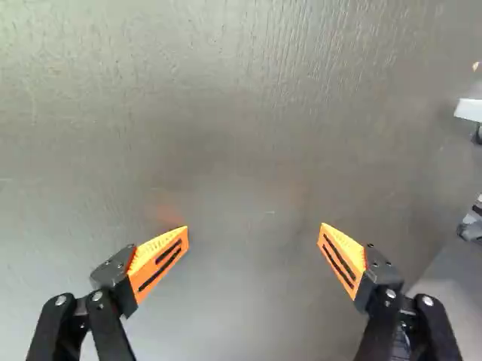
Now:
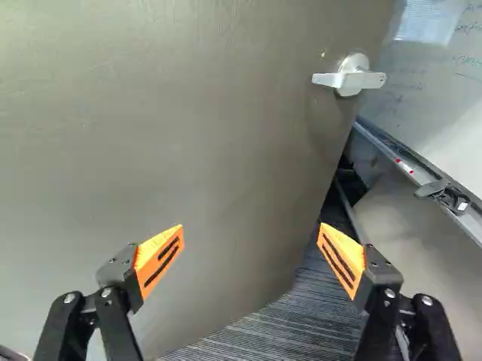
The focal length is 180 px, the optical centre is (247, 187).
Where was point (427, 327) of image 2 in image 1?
on the gripper
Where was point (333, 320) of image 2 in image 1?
out of view
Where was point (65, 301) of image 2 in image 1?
on the gripper
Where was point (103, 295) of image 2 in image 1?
on the gripper
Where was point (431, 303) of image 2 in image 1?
on the gripper
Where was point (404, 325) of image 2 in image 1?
on the gripper
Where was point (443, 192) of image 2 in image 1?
out of view
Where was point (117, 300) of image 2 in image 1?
on the gripper
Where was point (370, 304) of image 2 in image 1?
on the gripper
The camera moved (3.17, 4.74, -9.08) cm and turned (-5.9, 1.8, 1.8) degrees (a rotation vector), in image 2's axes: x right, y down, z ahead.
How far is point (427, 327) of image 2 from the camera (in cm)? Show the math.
Same point in image 1: it moves with the camera, so can't triangulate
Estimated depth ≈ 8.5 cm
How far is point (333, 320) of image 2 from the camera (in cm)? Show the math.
Same point in image 1: out of view, so can't triangulate
Estimated depth ≈ 88.0 cm
